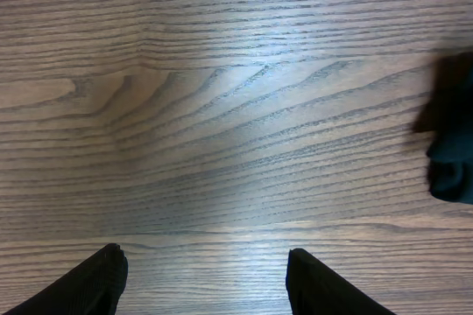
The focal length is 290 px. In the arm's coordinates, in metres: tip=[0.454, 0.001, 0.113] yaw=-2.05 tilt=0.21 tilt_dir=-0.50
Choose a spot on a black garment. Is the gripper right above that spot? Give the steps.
Black garment: pixel (457, 149)
Where the gripper would land: (204, 164)
Offset right in the picture ≈ 0.174 m
Offset up in the picture ≈ 0.016 m
Picture right, in the arm's axes = (cos(yaw), sin(yaw)) = (cos(-2.05), sin(-2.05)) = (-0.461, -0.887)
Picture up, in the arm's axes = (-sin(yaw), cos(yaw)) = (0.887, -0.461)
Move = offset right * picture right + offset up * picture up = 0.174 * (-0.461, -0.887) + 0.016 * (0.887, -0.461) = (-0.066, -0.162) m
Target = tip + move = (0.454, 0.001) + (-0.066, -0.162) = (0.388, -0.161) m
Distance to move = sqrt((-0.066)^2 + (-0.162)^2) = 0.175 m
Lined up (within 0.02 m)? 0.175 >= 0.02, so no
